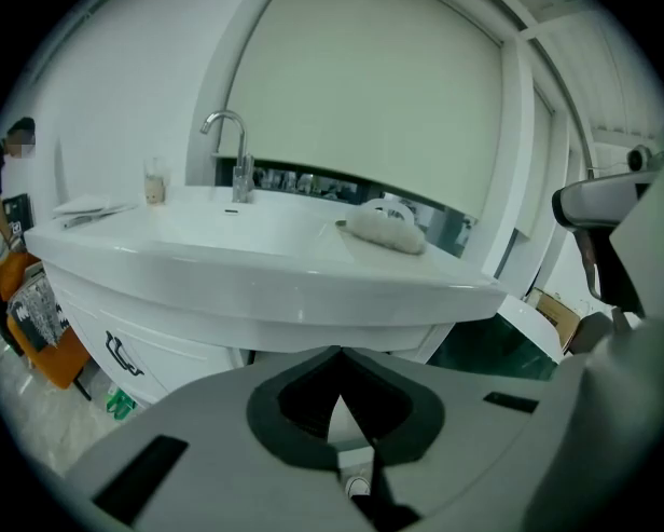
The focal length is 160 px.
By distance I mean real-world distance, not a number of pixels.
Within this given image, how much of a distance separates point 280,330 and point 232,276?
99 millimetres

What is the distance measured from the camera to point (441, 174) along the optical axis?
2.257 feet

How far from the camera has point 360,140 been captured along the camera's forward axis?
0.60 metres

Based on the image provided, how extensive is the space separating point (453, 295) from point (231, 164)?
1.02 meters

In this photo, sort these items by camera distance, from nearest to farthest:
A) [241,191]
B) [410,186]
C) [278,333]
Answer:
1. [278,333]
2. [241,191]
3. [410,186]

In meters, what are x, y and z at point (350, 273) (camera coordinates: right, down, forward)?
(0.014, 0.006, 0.122)

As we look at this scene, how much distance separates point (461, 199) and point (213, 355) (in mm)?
1216

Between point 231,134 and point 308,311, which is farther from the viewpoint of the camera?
point 231,134

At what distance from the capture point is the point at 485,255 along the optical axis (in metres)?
0.79

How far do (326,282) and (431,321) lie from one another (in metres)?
0.13

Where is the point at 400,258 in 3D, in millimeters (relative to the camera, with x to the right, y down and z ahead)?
(117, -13, 264)

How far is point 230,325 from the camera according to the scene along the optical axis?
165mm

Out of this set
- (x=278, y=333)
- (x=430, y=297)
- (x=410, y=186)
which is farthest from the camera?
(x=410, y=186)

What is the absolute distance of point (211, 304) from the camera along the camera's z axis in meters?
0.12

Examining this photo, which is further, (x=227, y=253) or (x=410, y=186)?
(x=410, y=186)

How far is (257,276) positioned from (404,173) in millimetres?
832

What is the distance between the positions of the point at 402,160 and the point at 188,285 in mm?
873

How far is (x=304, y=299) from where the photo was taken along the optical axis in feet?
0.40

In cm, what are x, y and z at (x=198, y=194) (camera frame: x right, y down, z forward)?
(-45.6, -24.3, 43.9)

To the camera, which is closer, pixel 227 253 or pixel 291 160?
pixel 227 253

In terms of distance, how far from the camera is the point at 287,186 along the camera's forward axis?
3.927 ft

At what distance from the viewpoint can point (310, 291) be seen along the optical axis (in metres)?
0.12

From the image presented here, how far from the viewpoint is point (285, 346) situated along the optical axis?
0.19 metres
